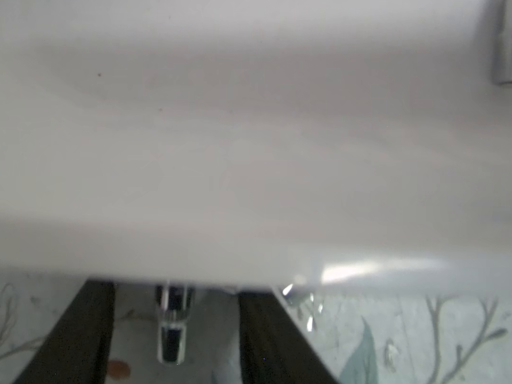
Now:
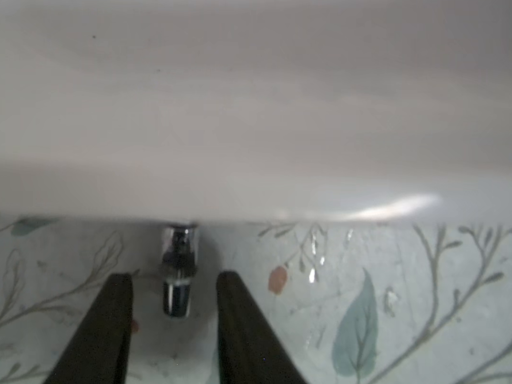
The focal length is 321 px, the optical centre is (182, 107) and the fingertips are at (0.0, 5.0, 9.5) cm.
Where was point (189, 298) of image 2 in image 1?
[183, 343]
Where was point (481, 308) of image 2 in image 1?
[485, 366]
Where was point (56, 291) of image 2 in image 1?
[47, 329]
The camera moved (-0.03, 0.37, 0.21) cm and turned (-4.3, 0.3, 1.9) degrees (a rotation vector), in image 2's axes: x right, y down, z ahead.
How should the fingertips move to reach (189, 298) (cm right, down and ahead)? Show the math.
Same point in image 1: (183, 343)
Lens distortion: small, but non-square pixels can throw off triangulation
Depth ≈ 9.4 cm
Right of the camera ≈ 0.2 cm
Down from the camera ≈ 5.3 cm
Offset = (right, down, depth) − fingertips = (0.2, 5.3, 9.4) − (0.0, 5.0, 9.5) = (0.2, 0.3, -0.1) cm
Would closing now pinch that exact spot? yes
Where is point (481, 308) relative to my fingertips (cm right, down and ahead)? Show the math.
Same point in image 1: (485, 366)
Lens distortion: small, but non-square pixels can throw off triangulation
Depth ≈ 9.5 cm
Right of the camera ≈ 8.9 cm
Down from the camera ≈ 5.6 cm
Offset = (right, down, depth) − fingertips = (8.9, 5.6, 9.5) − (0.0, 5.0, 9.5) = (8.9, 0.6, 0.0) cm
Would closing now pinch that exact spot? no
